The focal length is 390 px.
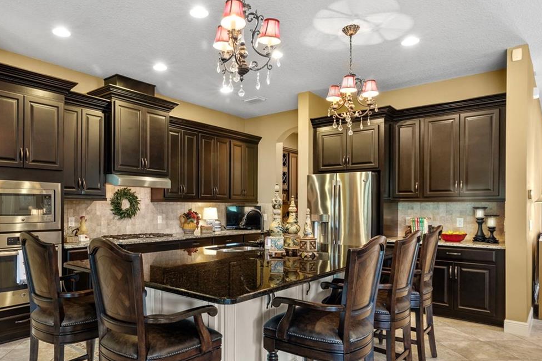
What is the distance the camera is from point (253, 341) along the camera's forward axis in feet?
7.69

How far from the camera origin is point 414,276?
10.3 feet

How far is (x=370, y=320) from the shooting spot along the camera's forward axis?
7.08 feet

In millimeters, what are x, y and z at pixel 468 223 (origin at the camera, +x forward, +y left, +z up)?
(5343, -2493, -587)

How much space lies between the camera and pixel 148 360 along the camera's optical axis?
159cm

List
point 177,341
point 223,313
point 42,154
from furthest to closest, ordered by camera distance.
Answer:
point 42,154, point 223,313, point 177,341

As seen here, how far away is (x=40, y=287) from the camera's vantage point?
2026 millimetres

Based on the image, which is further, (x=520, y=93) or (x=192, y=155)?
(x=192, y=155)

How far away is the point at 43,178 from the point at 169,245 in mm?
1822

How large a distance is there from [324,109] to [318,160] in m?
0.93

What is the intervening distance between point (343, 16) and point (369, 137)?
7.11ft

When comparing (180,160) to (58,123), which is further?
(180,160)

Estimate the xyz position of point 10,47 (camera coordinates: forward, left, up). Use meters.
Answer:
(3.84, 2.77, 1.41)

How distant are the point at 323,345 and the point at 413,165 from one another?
12.8 ft

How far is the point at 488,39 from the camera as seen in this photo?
427 centimetres

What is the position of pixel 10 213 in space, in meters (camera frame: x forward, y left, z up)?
(3.25, 2.42, -0.30)

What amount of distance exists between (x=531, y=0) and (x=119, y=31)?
11.5ft

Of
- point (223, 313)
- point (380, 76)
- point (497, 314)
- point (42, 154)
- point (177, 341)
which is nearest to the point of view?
point (177, 341)

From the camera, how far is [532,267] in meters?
5.37

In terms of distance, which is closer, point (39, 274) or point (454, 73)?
point (39, 274)

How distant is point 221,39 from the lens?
8.05 feet

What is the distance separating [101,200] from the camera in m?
4.57

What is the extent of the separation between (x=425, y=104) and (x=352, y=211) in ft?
5.68
